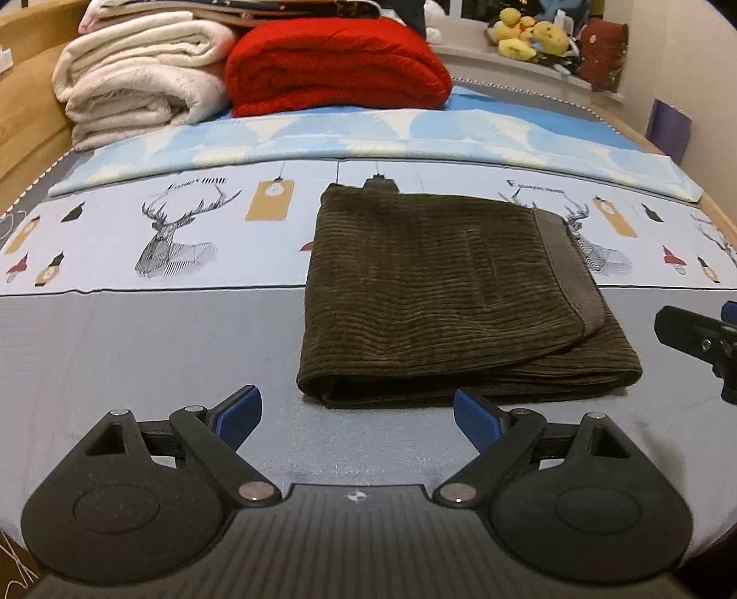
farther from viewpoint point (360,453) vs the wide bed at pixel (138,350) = The wide bed at pixel (138,350).
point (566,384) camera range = 25.5 cm.
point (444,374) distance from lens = 25.1 cm.
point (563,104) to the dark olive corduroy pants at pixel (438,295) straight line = 135.3 cm.
